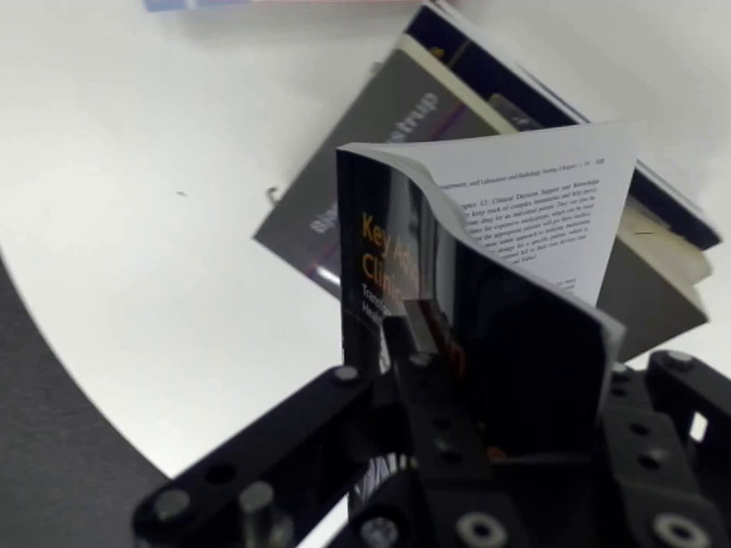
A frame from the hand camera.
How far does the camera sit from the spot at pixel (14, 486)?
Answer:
About 3440 mm from the camera.
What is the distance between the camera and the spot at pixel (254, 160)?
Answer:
Estimated at 429 mm.
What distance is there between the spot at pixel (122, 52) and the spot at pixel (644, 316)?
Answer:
My estimate is 407 mm.
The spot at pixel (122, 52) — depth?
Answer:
Somewhere near 396 mm.
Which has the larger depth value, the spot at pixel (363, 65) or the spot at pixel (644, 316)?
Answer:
The farther one is the spot at pixel (363, 65).
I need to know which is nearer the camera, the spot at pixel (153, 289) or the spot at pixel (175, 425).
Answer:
The spot at pixel (153, 289) is in front.
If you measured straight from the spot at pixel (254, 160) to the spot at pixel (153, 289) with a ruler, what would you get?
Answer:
220 mm or so.
